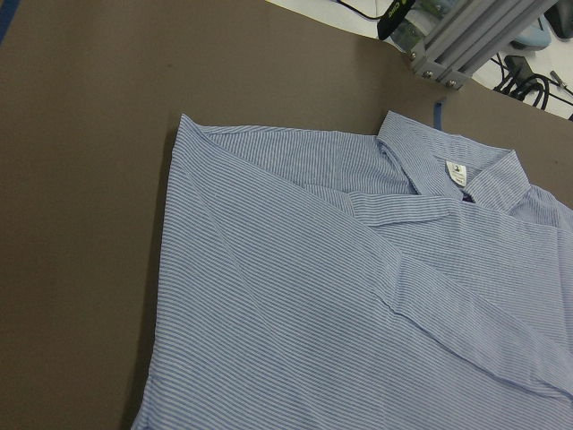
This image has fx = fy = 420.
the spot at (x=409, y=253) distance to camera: 36.4 cm
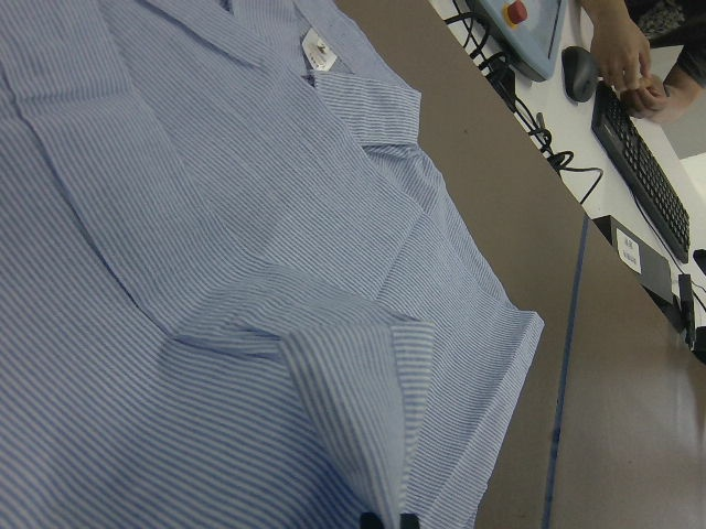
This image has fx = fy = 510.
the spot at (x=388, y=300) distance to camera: 34.4 cm
